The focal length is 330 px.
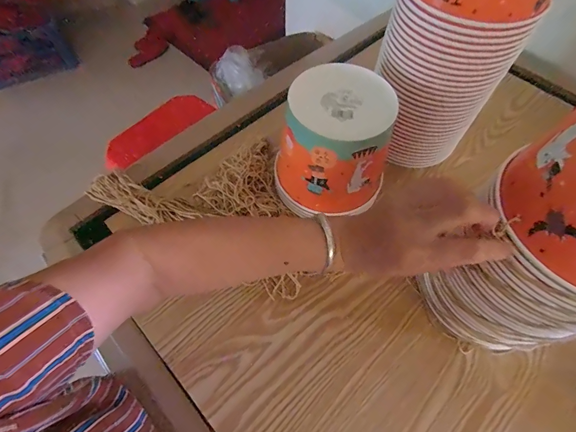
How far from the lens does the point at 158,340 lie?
1.329 feet

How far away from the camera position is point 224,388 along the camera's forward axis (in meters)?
0.379

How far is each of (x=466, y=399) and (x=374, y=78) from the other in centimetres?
39.3

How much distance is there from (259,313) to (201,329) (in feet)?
0.242

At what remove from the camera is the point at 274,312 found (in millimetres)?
421

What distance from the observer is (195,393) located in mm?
376

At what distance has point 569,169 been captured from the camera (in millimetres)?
222

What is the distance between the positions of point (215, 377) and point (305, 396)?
0.108 metres

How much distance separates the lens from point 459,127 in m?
0.478

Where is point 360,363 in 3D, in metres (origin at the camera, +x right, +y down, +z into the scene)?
(0.088, 0.178, 0.393)

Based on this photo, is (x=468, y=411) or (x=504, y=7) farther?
(x=468, y=411)

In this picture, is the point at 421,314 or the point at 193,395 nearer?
the point at 193,395

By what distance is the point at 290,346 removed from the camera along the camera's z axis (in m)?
0.401

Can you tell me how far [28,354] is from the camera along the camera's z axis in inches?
7.83

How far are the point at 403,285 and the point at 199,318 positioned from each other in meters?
0.272

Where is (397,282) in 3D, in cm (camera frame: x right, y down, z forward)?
(14.8, 9.0, 44.2)

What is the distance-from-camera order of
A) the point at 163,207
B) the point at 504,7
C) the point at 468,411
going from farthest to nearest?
the point at 163,207 > the point at 468,411 > the point at 504,7

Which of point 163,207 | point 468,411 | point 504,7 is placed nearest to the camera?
point 504,7

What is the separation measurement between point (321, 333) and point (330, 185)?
0.186 metres

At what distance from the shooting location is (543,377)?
1.273 ft

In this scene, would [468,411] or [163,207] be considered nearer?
[468,411]

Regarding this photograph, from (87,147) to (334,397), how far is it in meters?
1.781

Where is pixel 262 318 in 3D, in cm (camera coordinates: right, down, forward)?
(-3.3, 13.1, 41.8)
